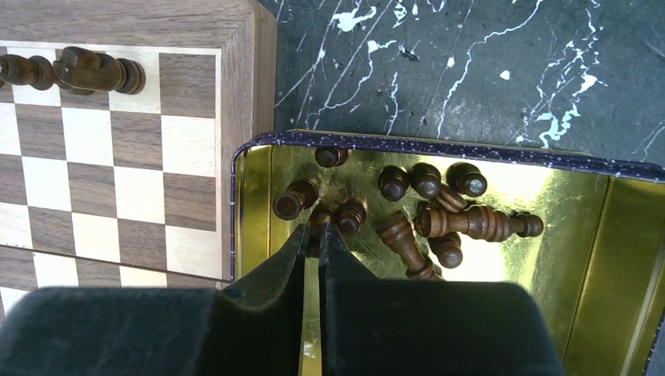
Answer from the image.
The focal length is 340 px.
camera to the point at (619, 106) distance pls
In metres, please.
0.159m.
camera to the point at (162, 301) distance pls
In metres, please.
0.033m.
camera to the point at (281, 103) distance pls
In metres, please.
0.187m.
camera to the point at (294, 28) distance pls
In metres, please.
0.178m.
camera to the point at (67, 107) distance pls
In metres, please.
0.183m.
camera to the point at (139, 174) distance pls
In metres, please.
0.183m.
